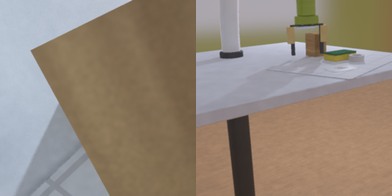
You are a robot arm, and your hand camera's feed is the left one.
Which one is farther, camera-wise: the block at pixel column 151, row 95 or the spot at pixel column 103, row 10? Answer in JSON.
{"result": "spot at pixel column 103, row 10"}
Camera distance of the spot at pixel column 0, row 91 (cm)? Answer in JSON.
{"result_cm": 10.3}
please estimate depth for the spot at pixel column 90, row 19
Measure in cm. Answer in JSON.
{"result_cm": 9.3}
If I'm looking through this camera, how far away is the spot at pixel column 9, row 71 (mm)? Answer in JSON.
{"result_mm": 100}
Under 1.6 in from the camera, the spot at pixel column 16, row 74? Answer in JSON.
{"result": false}
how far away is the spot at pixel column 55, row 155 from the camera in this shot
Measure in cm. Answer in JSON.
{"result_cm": 11.3}
